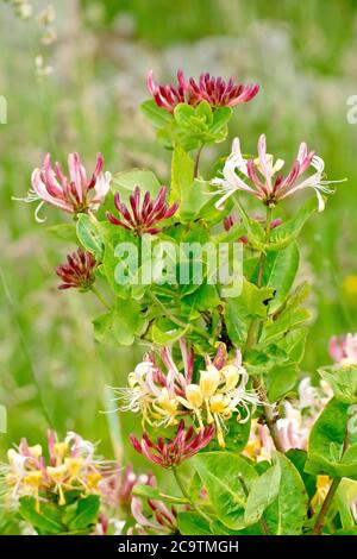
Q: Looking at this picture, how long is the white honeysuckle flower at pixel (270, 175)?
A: about 7.0 centimeters
